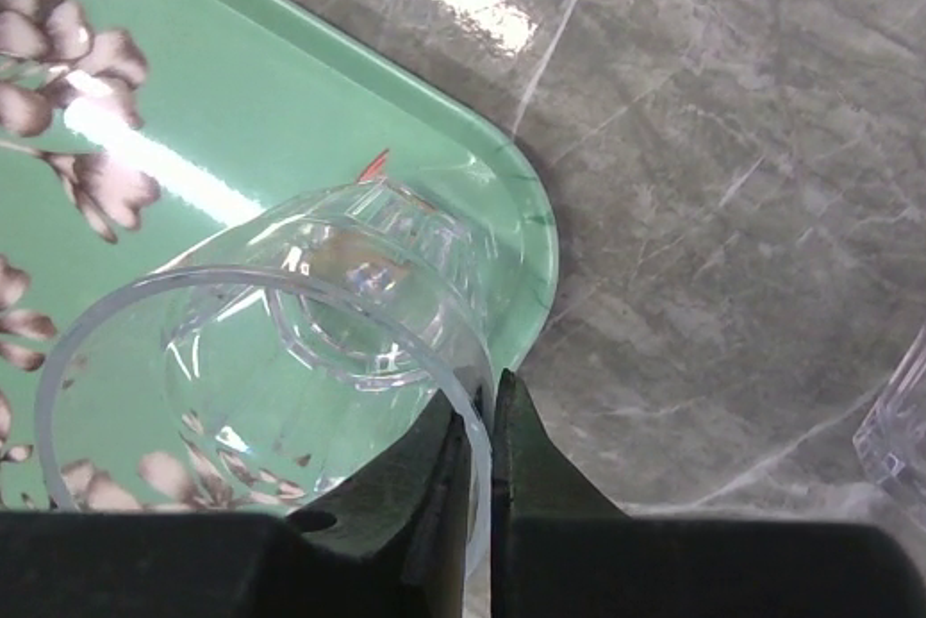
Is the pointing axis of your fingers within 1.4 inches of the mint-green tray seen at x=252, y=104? no
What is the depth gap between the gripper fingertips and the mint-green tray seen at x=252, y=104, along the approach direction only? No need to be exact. 4 inches
